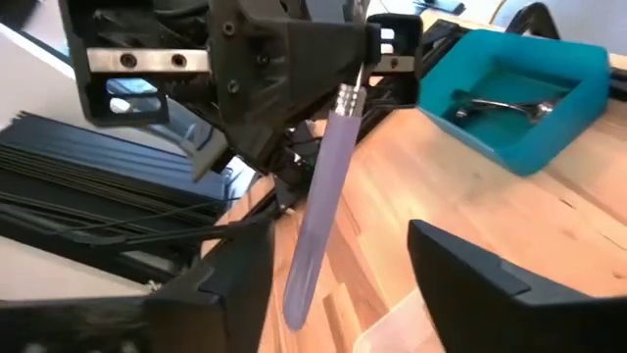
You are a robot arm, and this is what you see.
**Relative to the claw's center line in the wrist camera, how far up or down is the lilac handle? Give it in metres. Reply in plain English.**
0.027 meters up relative to the gripper axis.

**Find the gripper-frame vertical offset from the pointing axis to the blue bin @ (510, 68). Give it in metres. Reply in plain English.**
Move the gripper 0.044 meters up.

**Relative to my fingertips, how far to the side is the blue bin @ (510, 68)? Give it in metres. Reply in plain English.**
Best guess: 0.239 meters right.

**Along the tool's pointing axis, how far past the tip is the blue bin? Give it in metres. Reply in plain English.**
0.340 meters forward.

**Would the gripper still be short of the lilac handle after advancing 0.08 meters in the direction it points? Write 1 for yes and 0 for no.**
0

